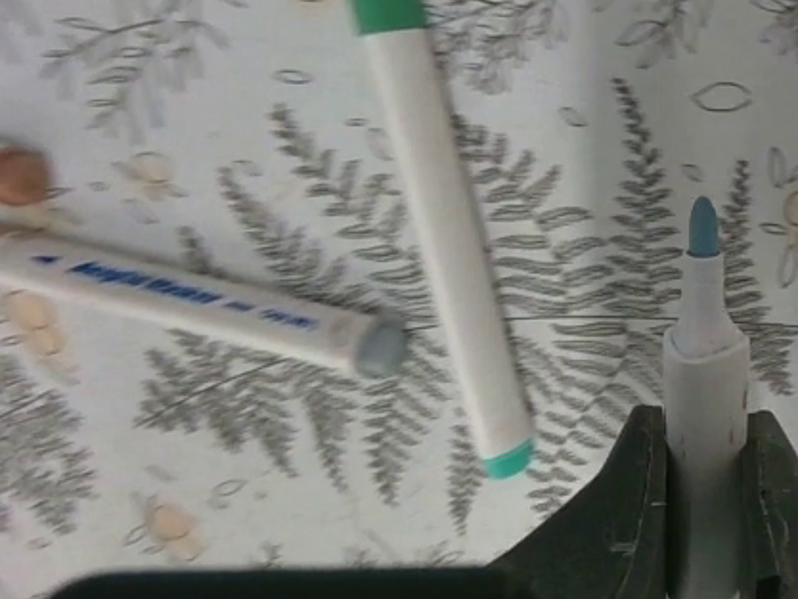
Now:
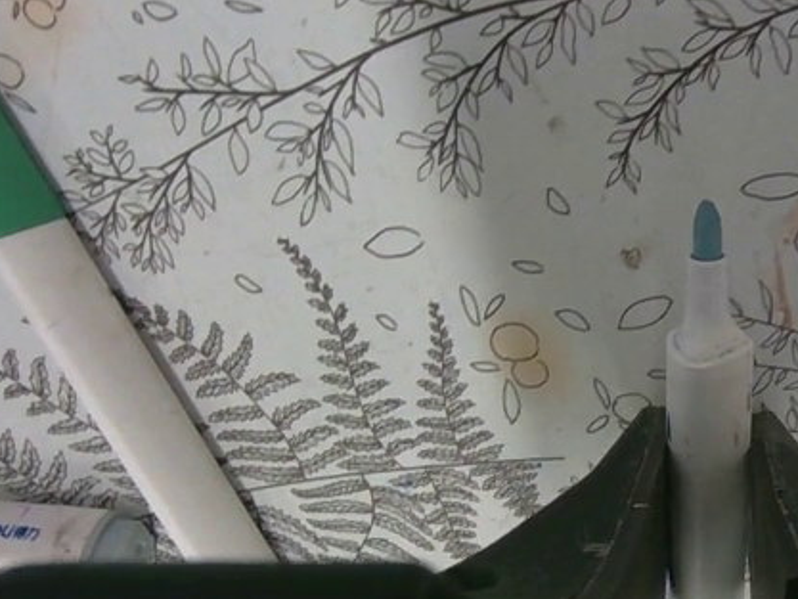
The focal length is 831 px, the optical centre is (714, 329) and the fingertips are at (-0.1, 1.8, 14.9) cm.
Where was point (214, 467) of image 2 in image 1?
[491, 288]
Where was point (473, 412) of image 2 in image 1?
[750, 271]
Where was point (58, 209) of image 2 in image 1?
[419, 20]
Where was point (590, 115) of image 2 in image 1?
out of view
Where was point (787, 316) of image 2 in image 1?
out of view
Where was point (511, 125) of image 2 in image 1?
out of view
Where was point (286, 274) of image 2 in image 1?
[611, 112]
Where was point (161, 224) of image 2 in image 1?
[509, 49]
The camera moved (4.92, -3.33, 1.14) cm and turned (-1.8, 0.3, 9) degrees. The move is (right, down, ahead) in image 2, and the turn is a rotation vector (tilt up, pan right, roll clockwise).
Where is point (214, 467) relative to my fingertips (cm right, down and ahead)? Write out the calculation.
Match in image 1: (491, 288)
Lens distortion: small
With the camera's turn undone = (491, 288) rotated by (1.8, -0.3, -9) degrees = (480, 298)
Shift in x = 480 - 214 = 266 px
Pixels from centre = 480 - 714 = -234 px
Depth = (focal length · move right - pixels from centre · move ahead) / shift = (831 · 4.92 - (-234) · 1.14) / 266 = (4088.52 - (-266.76)) / 266 = 4355.28 / 266 = 16.4 cm
Right of the camera ≈ -10.0 cm
Down from the camera ≈ 2.8 cm
Offset = (right, down, depth) - fingertips = (-10.0, 2.8, 16.4) - (-0.1, 1.8, 14.9) = (-9.9, 1.0, 1.5) cm
Between the fingers? no
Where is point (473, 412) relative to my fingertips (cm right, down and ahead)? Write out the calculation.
Match in image 1: (750, 271)
Lens distortion: small
With the camera's turn undone = (750, 271) rotated by (1.8, -0.3, -9) degrees = (734, 240)
Shift in x = 734 - 473 = 261 px
Pixels from centre = 734 - 714 = 20 px
Depth = (focal length · move right - pixels from centre · move ahead) / shift = (831 · 4.92 - 20 · 1.14) / 261 = (4088.52 - 22.8) / 261 = 4065.72 / 261 = 15.6 cm
Right of the camera = (x - centre x) · depth / focal length = (473 - 714) · 15.6 / 831 = -4.5 cm
Down from the camera = (y - centre y) · depth / focal length = (412 - 329) · 15.6 / 831 = 1.6 cm
Offset = (right, down, depth) - fingertips = (-4.5, 1.6, 15.6) - (-0.1, 1.8, 14.9) = (-4.4, -0.2, 0.7) cm
Between the fingers? maybe
